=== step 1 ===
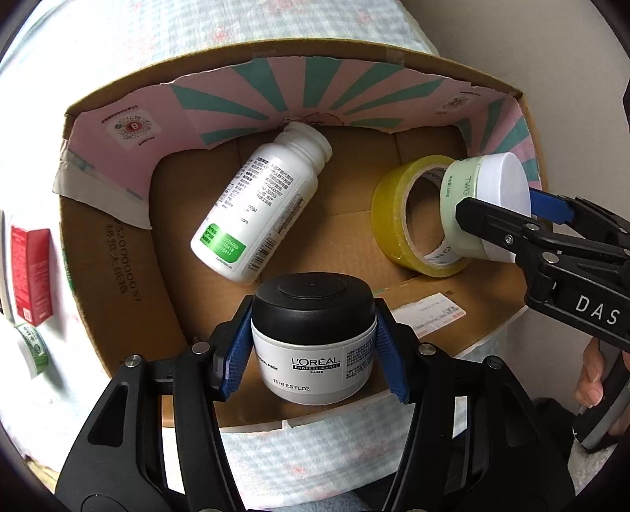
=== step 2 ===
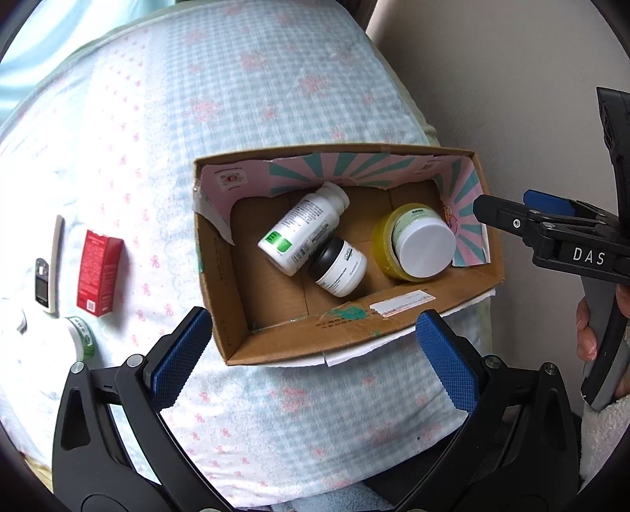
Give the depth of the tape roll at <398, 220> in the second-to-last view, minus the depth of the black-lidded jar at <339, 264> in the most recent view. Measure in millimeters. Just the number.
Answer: -80
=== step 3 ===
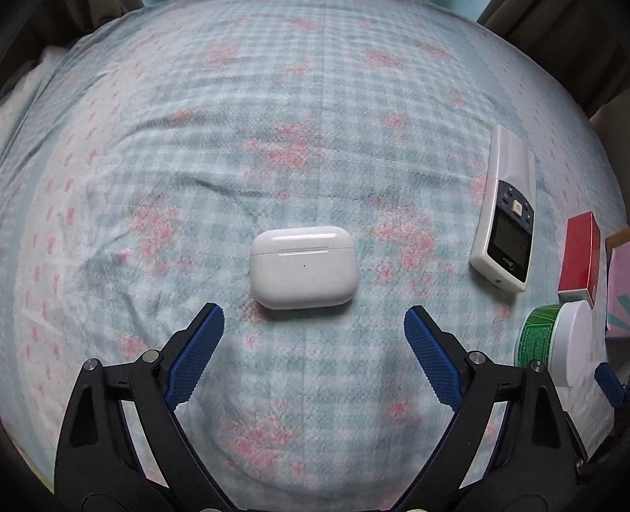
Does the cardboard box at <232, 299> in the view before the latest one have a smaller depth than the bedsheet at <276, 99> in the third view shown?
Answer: nope
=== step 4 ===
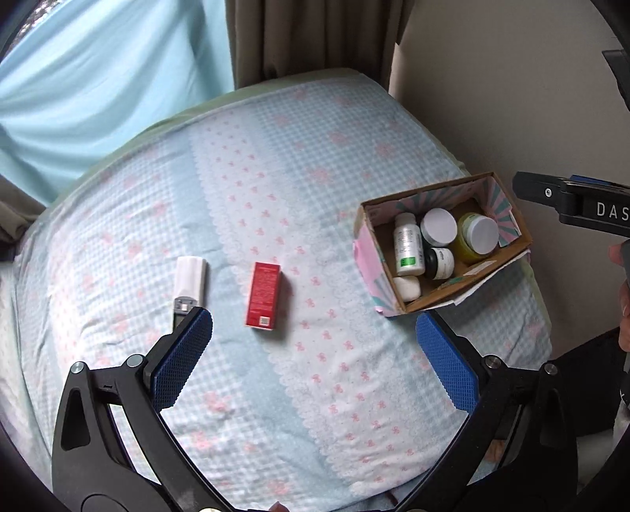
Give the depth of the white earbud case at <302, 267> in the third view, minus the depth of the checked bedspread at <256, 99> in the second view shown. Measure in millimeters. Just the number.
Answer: -175
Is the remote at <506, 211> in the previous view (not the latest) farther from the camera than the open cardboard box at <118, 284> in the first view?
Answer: yep
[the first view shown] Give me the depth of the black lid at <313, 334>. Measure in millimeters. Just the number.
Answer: 77
